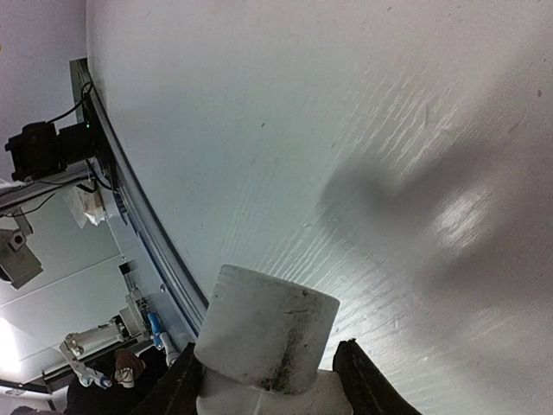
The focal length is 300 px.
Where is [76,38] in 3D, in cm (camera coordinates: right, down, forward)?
(-37.2, -32.5, 42.2)

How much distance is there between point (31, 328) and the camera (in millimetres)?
1544

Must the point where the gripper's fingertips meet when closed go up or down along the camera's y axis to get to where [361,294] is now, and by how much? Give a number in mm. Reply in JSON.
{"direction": "up", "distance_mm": 17}

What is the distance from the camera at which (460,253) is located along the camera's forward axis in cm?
7.2

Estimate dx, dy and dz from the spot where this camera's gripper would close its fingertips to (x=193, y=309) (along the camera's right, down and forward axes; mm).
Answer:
(-84, 55, 201)

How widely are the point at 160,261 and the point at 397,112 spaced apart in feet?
1.080

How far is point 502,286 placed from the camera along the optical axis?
0.063 meters

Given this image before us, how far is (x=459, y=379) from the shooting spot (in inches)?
3.19

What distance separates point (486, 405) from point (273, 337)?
0.290 ft

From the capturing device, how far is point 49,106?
1.612 ft

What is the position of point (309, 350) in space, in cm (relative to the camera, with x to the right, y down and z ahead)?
(1.0, 3.7, 7.1)

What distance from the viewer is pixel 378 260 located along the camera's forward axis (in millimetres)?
98

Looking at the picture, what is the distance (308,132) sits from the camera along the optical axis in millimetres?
103

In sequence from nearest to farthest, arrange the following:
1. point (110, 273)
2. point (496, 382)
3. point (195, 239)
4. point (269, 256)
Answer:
point (496, 382), point (269, 256), point (195, 239), point (110, 273)

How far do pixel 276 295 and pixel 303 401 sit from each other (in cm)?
3.2

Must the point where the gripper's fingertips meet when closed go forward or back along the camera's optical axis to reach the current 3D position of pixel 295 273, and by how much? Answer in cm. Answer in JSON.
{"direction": "forward", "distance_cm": 4.7}

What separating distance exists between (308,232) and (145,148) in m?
0.220

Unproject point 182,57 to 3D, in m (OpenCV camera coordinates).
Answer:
(-0.052, -0.089, 0.156)

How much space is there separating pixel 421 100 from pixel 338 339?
0.366 feet

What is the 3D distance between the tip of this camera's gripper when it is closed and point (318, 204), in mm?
58

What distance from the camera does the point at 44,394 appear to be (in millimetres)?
2541

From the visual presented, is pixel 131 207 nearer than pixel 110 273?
Yes

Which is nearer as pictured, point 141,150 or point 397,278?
point 397,278

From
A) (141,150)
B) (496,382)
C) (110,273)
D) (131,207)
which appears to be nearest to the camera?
(496,382)

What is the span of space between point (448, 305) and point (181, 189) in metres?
0.200

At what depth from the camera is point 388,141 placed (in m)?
0.080

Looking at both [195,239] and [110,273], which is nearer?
[195,239]
